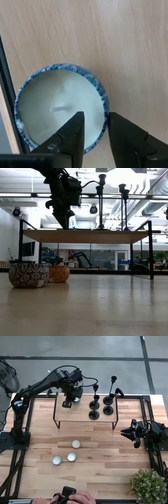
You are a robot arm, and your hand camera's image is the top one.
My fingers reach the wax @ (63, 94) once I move 0.9 in left, 0.6 in up and 0.4 in forward.
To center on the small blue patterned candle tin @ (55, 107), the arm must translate left.
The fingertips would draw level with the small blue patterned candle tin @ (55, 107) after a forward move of 0.3 in.
